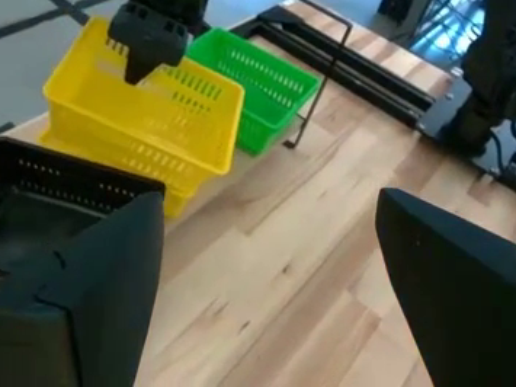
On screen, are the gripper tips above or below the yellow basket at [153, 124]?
below

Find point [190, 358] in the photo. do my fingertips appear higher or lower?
higher

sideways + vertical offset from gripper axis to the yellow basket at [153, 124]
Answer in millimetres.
88 mm left, 107 mm down

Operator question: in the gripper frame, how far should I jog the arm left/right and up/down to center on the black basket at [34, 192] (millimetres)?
190 mm left, 148 mm down

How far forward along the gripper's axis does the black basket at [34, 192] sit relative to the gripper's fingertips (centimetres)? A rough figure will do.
29 cm

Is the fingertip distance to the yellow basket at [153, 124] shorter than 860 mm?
yes

